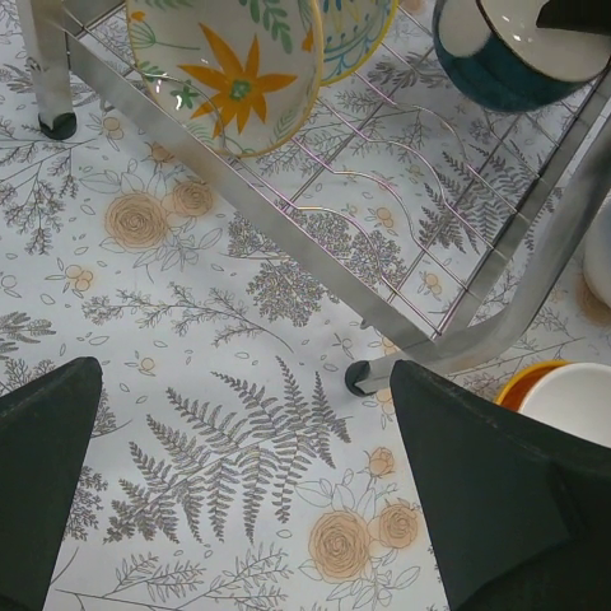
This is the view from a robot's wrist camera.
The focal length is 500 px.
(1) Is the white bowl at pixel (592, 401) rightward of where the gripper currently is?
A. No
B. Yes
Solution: B
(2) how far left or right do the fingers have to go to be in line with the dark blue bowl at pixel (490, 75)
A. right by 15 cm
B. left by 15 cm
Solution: A
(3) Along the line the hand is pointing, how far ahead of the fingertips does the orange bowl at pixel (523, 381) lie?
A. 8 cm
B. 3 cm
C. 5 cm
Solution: A
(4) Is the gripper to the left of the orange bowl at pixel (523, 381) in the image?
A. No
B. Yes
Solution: B
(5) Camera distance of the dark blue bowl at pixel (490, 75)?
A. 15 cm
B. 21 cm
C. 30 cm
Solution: C
